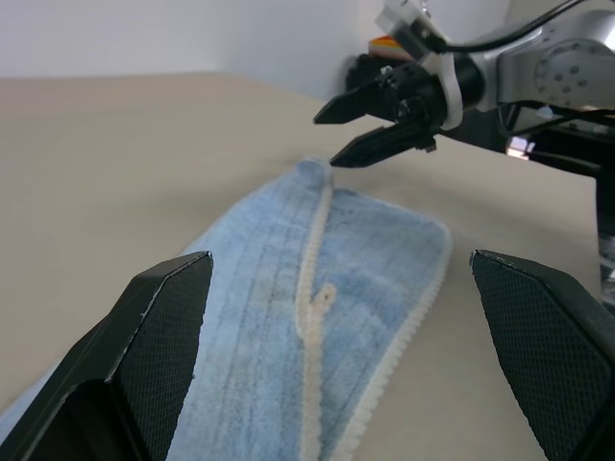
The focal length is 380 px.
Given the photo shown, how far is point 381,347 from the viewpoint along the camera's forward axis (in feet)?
0.634

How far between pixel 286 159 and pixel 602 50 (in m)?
0.280

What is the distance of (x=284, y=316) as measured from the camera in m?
0.195

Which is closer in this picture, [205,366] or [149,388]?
[149,388]

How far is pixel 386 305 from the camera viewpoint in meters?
0.219

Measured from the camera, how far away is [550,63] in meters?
0.270

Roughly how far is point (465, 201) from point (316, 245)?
20.5 cm

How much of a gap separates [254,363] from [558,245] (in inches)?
12.00

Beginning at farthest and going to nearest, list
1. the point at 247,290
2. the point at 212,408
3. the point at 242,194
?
the point at 242,194 → the point at 247,290 → the point at 212,408

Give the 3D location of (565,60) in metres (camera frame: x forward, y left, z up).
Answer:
(0.264, -0.183, 0.121)

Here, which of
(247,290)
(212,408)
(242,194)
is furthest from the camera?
(242,194)

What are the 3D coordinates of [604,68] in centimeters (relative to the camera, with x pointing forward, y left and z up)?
(25.4, -20.3, 11.1)

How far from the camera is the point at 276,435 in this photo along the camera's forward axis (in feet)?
0.463

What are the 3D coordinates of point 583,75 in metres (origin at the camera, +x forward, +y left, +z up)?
(0.262, -0.194, 0.110)

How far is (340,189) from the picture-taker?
0.365m

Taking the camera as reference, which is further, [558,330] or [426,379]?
[426,379]

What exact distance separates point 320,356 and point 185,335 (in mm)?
109

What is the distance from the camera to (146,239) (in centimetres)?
25.2

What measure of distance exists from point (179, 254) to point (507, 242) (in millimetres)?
265

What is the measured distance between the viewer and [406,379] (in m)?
0.180

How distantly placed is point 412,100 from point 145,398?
0.285m

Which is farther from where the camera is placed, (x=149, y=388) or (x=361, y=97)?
(x=361, y=97)

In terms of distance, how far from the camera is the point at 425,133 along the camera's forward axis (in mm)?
303
